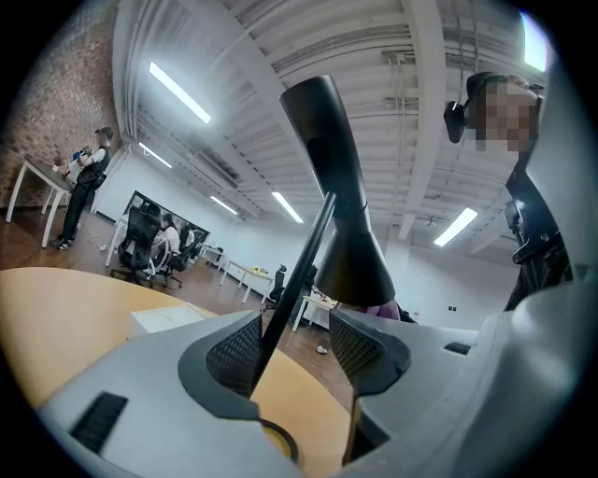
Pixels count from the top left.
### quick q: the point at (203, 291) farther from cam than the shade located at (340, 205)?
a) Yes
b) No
a)

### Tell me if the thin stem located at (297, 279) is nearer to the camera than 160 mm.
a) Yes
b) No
a)

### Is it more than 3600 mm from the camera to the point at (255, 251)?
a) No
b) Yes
b)

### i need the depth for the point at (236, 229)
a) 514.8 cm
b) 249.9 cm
a)

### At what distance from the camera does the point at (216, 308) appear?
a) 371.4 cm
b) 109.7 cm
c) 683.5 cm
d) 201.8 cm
d)

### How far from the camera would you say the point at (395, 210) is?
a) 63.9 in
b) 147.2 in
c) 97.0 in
c)

